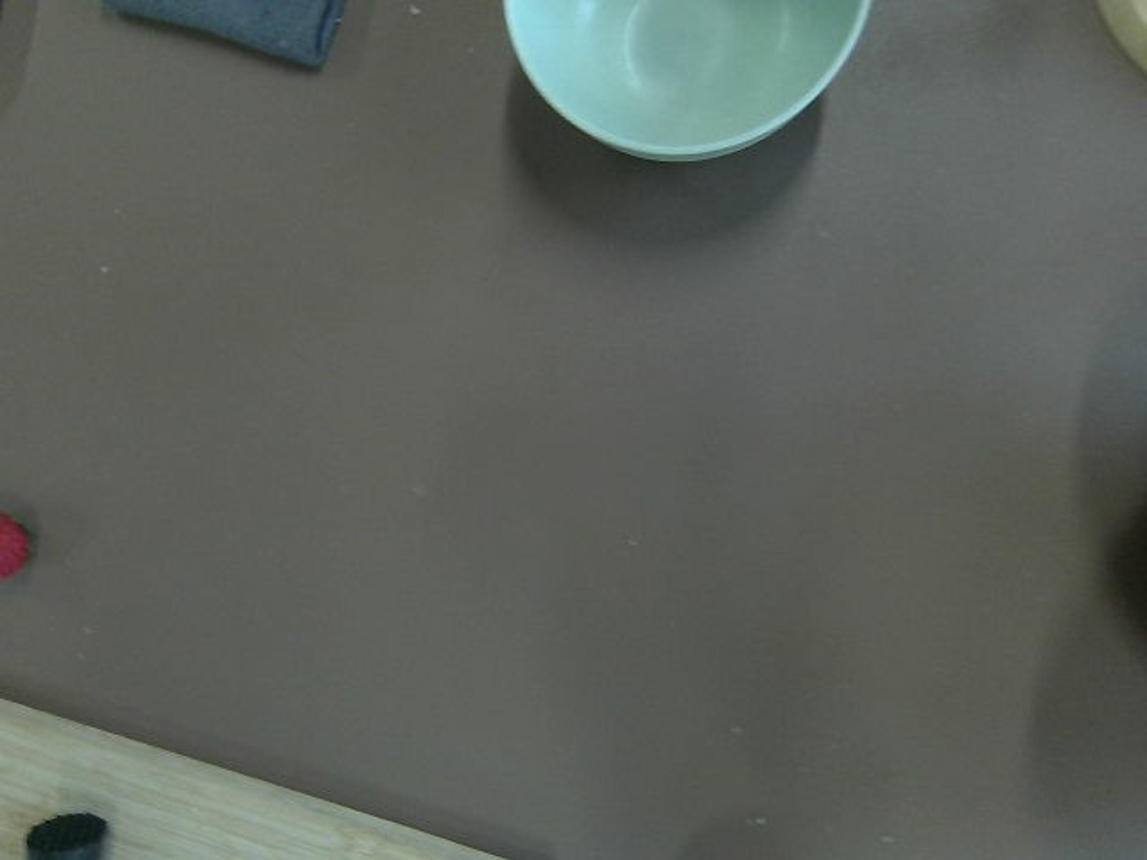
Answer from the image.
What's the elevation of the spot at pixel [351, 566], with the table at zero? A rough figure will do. Approx. 0 cm.
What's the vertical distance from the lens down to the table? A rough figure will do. Approx. 36 cm.
